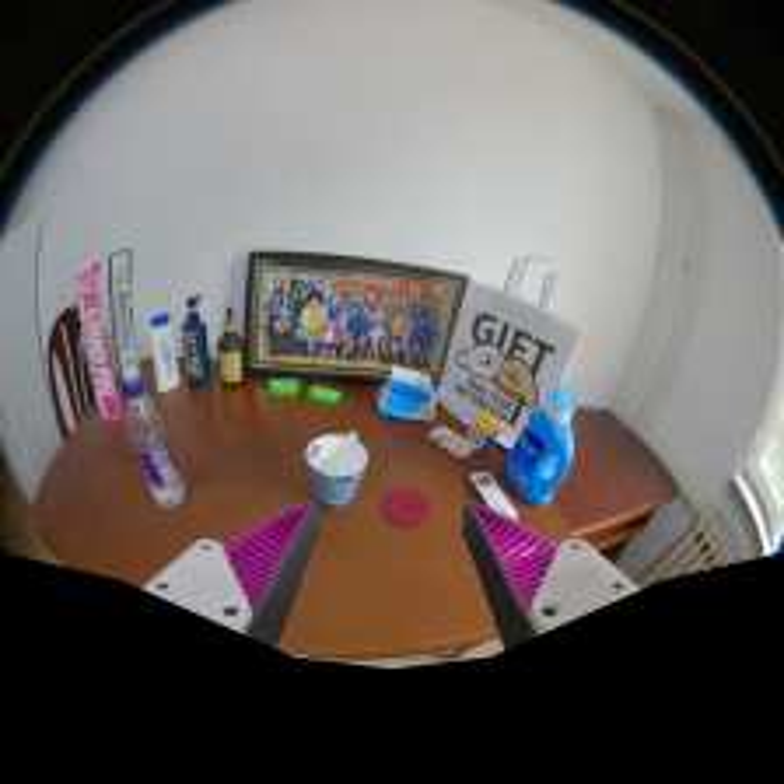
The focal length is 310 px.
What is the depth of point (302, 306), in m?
0.77
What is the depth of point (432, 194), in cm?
72.2
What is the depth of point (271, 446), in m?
0.58
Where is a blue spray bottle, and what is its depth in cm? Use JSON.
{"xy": [544, 456], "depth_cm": 53.8}
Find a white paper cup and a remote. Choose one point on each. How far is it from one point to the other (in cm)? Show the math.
White paper cup: at (337, 463), depth ≈ 51.0 cm
Remote: at (488, 488), depth ≈ 56.8 cm
Gap in the image plane ≈ 29.2 cm
Depth gap = 56.8 − 51.0 = 5.8 cm
Straight-line distance = √(gap in the image plane² + depth gap²) = √(29.2² + 5.8²) = 29.8 cm
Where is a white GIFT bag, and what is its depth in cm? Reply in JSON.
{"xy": [509, 355], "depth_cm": 66.3}
